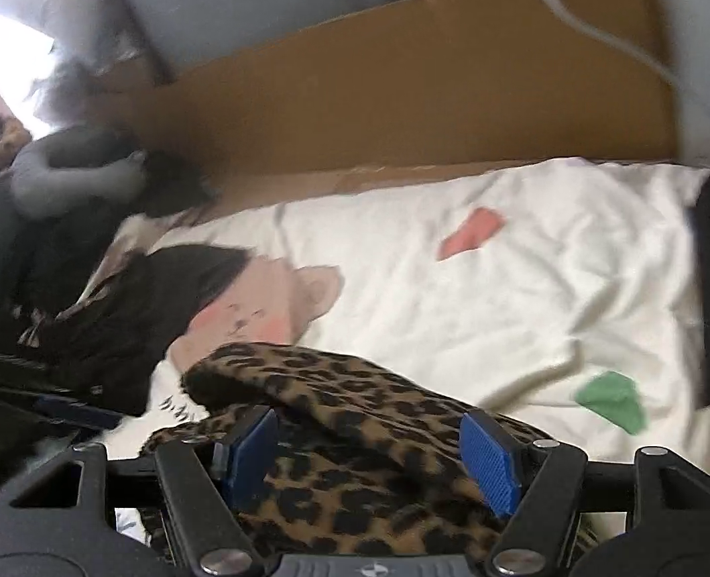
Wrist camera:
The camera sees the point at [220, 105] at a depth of 78.5 cm.
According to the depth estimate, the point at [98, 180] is 77.2 cm from the camera.
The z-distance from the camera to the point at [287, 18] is 64.4 cm.
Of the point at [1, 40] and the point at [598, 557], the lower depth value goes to the point at [598, 557].
